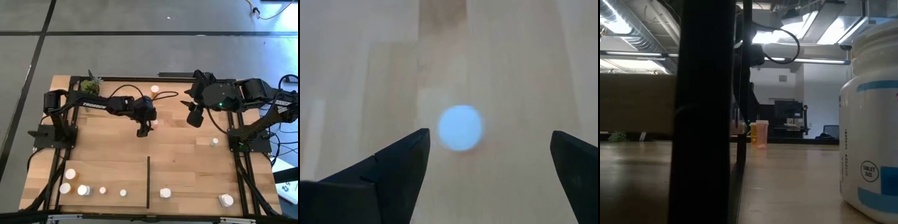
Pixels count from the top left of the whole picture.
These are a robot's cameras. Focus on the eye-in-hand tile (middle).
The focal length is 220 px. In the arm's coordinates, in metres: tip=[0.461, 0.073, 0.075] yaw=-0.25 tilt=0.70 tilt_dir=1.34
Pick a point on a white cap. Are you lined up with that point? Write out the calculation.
White cap: at (460, 127)
Where the gripper would land, going straight down: (485, 157)
Error right in the picture: about -0.017 m
Error up in the picture: about 0.010 m
Picture right, in the arm's axes = (cos(yaw), sin(yaw)) = (cos(-0.25), sin(-0.25)) = (0.969, -0.247)
Picture up, in the arm's axes = (-sin(yaw), cos(yaw)) = (0.247, 0.969)
Move = error right * picture right + error up * picture up = -0.017 * (0.969, -0.247) + 0.010 * (0.247, 0.969) = (-0.014, 0.014) m
Target = tip + move = (0.461, 0.073) + (-0.014, 0.014) = (0.447, 0.087) m
Distance to move = sqrt((-0.014)^2 + 0.014^2) = 0.01980 m
Lined up (within 0.02 m)? 0.01980 < 0.02, so yes
